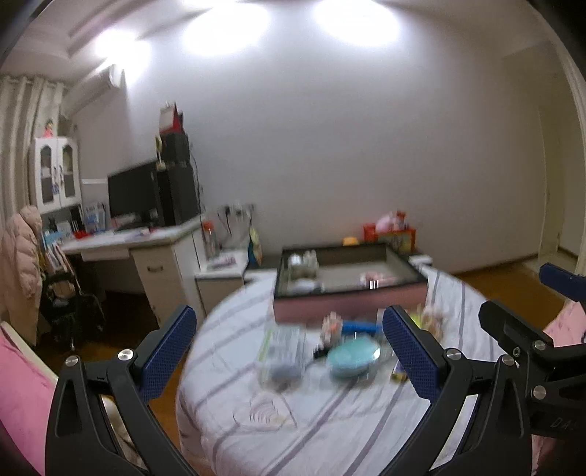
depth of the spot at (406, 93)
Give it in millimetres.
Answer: 1225 mm.
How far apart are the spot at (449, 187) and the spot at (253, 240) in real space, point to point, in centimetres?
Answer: 154.0 cm.
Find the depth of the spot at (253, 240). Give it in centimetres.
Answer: 138.2 cm.
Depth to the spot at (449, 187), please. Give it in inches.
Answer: 55.5 in.
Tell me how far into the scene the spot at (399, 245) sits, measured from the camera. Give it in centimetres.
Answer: 132.5 cm.
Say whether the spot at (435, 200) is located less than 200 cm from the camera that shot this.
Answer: Yes.
